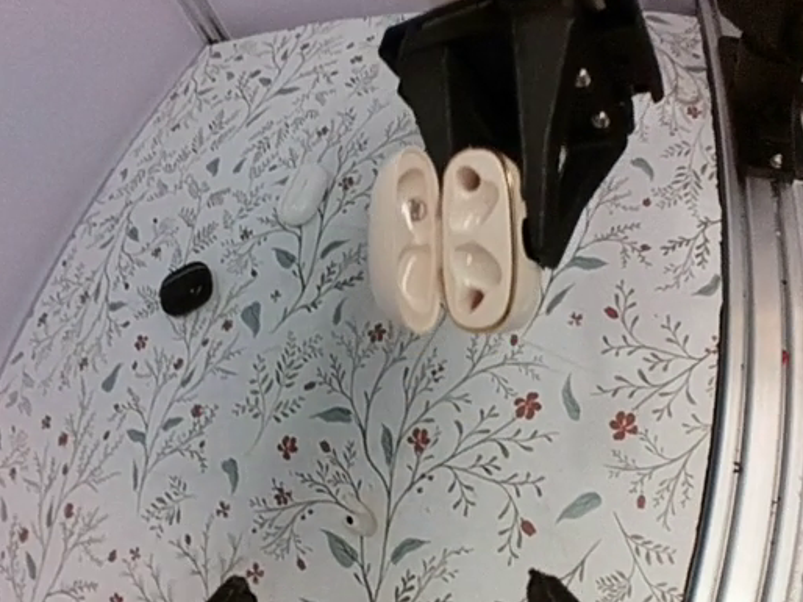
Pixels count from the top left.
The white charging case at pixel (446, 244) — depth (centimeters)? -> around 14.8 centimeters
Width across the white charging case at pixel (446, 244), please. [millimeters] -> around 42 millimeters
